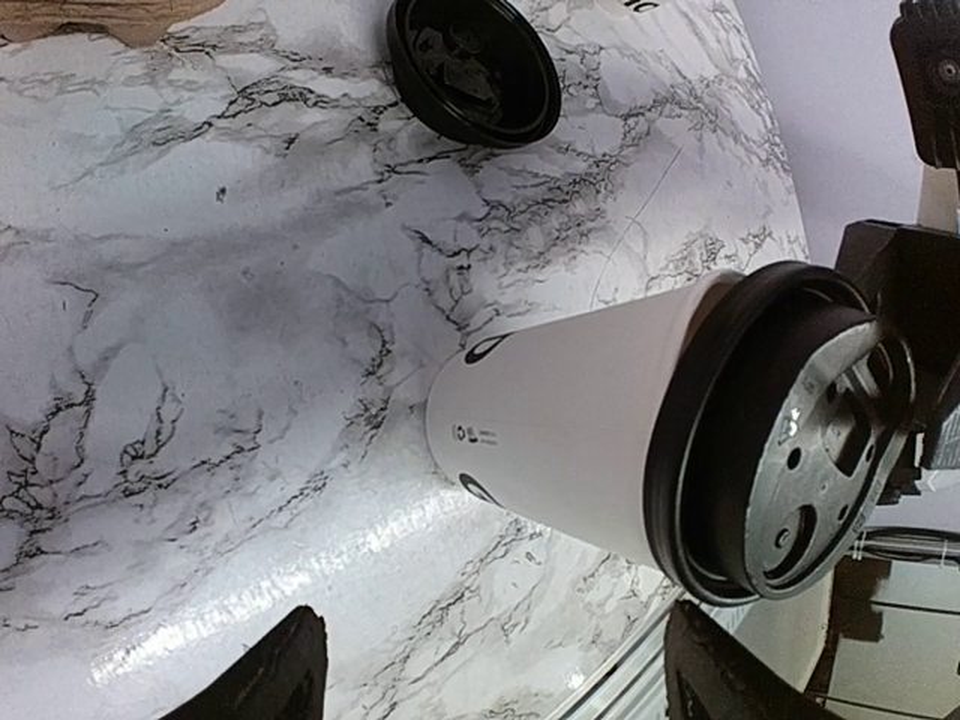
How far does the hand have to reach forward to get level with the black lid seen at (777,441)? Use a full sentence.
Looking down the gripper's axis, the fingertips are behind the black lid seen at (777,441) by 0.4in.

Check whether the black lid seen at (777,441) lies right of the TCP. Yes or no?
Yes.

